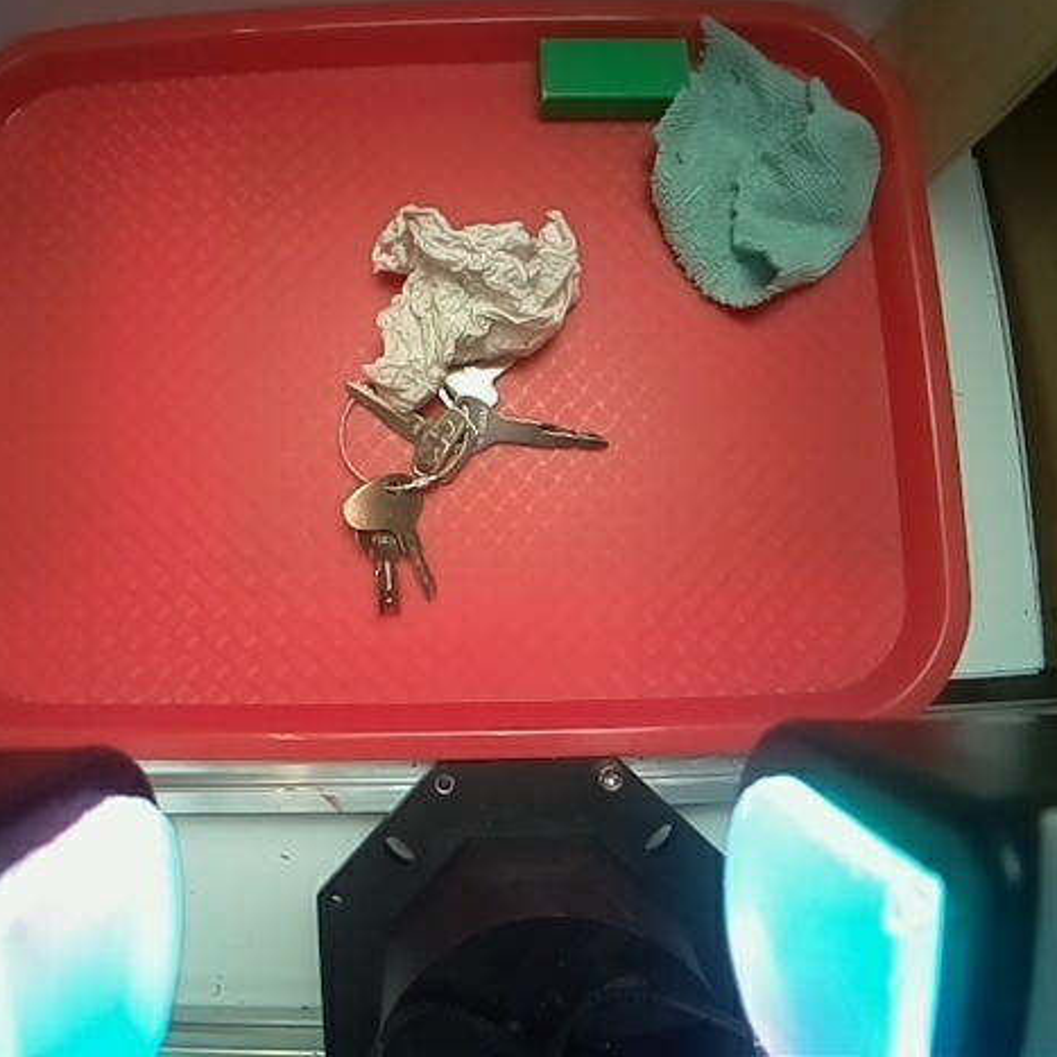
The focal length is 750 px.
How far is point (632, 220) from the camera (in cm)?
30.2
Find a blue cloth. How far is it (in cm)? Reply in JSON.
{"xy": [768, 173], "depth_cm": 29.1}
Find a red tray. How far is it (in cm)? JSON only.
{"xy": [148, 628], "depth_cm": 28.9}
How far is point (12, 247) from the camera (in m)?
0.305
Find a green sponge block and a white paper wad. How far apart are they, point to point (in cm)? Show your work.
Green sponge block: pixel (614, 78), depth ≈ 29.8 cm
White paper wad: pixel (474, 299), depth ≈ 27.5 cm
Gap across the image ≈ 11.7 cm
Depth gap = 29.8 − 27.5 = 2.3 cm
Distance = √(gap across the image² + depth gap²) = √(11.7² + 2.3²) = 11.9 cm
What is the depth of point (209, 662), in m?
0.287
